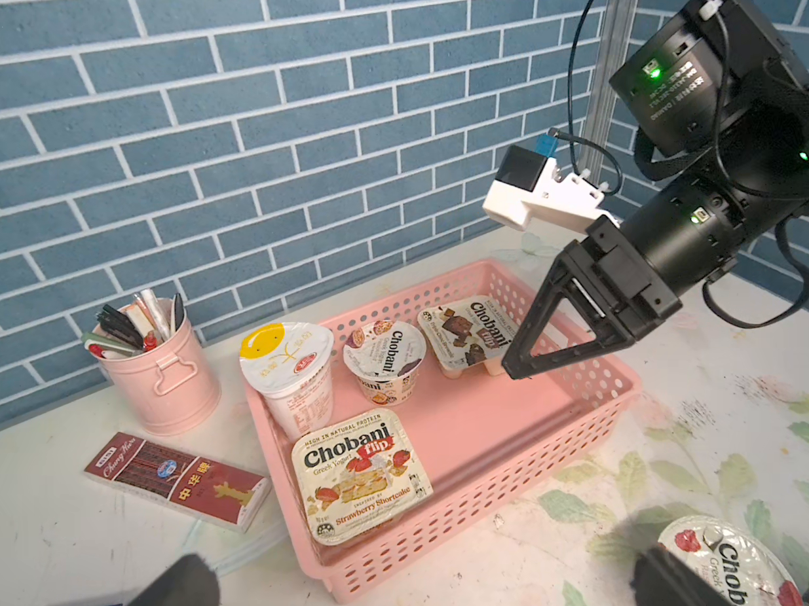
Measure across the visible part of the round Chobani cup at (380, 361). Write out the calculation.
Physical span: about 9.0 cm
Edges: (368, 398), (394, 321)
Span in the image = sqrt((394 - 368)^2 + (398 - 321)^2) = 81 px
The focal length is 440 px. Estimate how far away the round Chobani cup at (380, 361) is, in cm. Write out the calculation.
Depth = focal length * physical span / span in the image = 440 * 9.0 / 81 = 48.9 cm
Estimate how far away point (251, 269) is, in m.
0.623
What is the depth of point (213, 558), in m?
0.399
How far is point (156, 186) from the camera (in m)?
0.511
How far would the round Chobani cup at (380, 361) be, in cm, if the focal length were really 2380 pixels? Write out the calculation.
Depth = focal length * physical span / span in the image = 2380 * 9.0 / 81 = 264.4 cm
